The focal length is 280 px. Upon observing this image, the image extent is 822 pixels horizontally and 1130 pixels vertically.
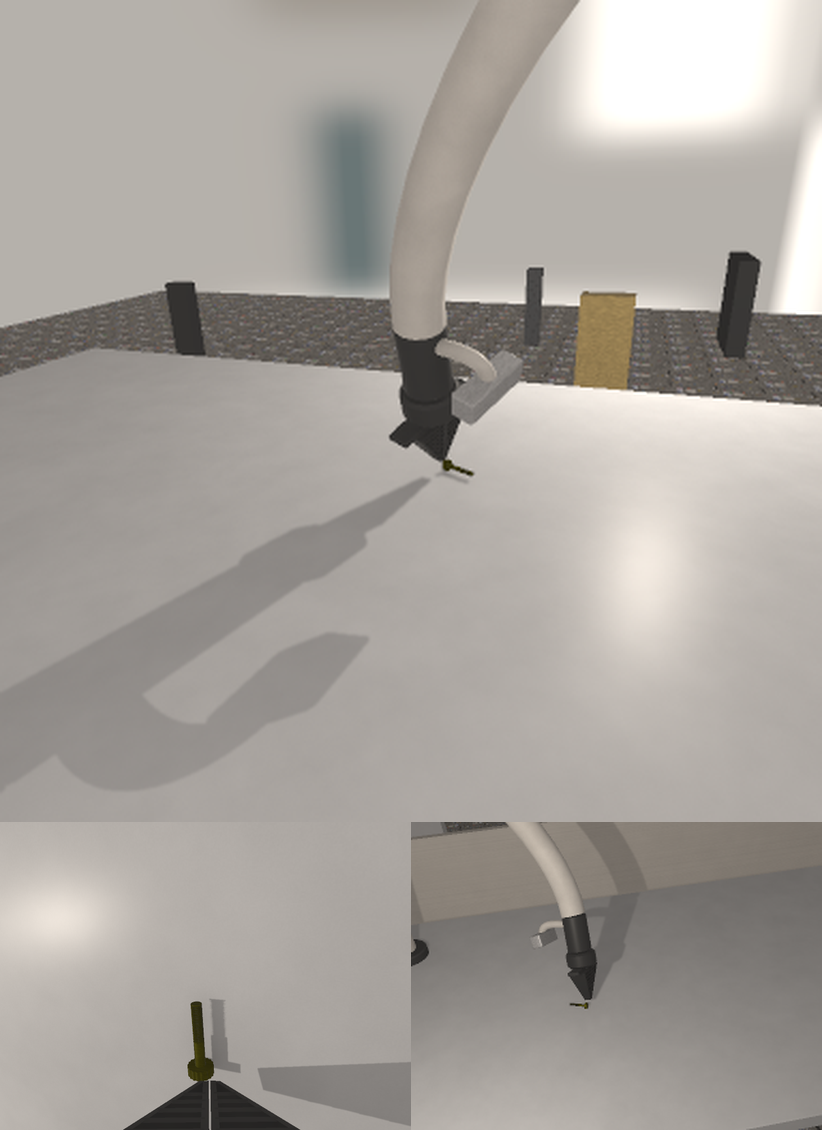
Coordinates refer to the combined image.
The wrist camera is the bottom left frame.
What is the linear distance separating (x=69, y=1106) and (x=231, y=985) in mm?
144

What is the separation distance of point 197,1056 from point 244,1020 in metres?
0.026

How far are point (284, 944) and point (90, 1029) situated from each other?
0.113m

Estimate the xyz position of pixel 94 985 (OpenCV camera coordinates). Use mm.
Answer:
(-57, 5, 144)

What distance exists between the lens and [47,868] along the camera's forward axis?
132 millimetres

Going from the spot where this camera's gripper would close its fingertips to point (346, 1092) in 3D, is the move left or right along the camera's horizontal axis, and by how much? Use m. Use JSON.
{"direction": "right", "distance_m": 0.055}

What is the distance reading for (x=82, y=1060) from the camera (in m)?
0.165

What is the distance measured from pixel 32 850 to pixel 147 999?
0.291 feet

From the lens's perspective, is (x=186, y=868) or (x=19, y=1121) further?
(x=19, y=1121)

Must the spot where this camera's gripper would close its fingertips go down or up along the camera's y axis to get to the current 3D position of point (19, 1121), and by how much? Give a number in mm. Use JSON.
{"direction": "down", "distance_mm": 61}

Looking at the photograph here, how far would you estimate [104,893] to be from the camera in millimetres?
126

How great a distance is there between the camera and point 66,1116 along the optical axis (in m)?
0.188

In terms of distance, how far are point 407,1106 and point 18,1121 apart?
0.250 m

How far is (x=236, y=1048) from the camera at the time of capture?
0.413ft

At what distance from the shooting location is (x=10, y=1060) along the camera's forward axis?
0.628 feet

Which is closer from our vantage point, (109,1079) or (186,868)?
(186,868)

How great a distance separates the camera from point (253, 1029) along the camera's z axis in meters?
0.120

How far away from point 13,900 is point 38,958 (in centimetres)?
3.2

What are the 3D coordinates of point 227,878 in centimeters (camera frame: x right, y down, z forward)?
(0.8, -3.6, 10.5)

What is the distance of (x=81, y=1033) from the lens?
159 mm

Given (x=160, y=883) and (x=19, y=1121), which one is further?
(x=19, y=1121)

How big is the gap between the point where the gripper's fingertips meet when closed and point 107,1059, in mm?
69

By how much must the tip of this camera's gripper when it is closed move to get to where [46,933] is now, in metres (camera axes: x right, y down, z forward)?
(-0.084, -0.071, 0.027)

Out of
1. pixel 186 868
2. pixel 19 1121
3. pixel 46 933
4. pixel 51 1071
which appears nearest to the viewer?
pixel 186 868

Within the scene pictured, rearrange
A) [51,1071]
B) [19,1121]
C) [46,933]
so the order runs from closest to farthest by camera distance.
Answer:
[46,933] → [51,1071] → [19,1121]

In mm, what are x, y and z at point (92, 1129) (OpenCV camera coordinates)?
(-73, 100, 183)

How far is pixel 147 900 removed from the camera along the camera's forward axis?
11.9cm
